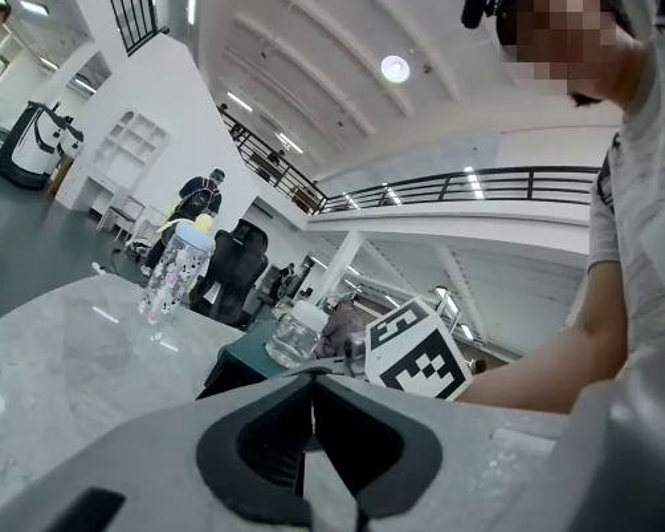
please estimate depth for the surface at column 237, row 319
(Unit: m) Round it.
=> 1.44 m.
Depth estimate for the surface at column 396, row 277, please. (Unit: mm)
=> 5514 mm.
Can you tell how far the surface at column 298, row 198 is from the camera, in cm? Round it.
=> 604 cm.
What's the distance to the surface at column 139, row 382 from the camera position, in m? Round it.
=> 0.17 m.
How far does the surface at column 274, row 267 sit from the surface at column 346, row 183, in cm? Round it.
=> 419 cm.
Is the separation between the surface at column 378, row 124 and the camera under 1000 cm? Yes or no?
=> Yes.
